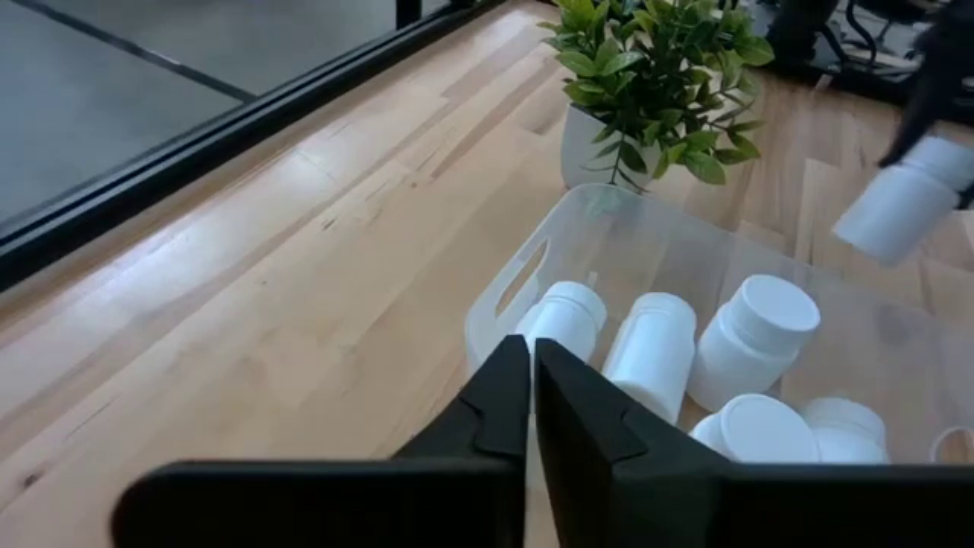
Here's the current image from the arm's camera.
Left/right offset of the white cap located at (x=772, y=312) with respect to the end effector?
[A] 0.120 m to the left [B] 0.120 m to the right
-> B
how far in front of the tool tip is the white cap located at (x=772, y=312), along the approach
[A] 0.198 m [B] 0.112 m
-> B
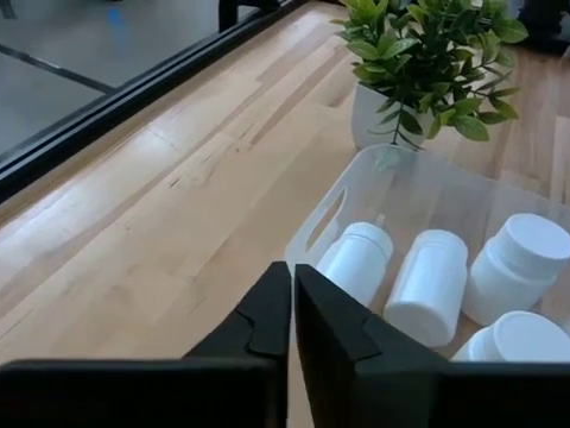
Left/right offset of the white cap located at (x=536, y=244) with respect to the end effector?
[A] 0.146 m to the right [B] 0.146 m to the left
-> A
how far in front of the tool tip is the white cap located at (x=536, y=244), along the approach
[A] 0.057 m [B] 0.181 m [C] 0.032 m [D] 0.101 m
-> D
